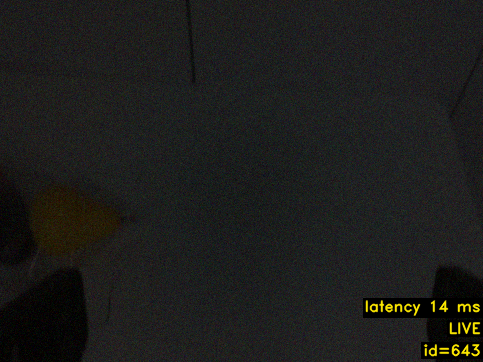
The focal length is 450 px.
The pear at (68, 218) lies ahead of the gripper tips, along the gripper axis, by 322 mm.
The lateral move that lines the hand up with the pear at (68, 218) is 180 mm left.
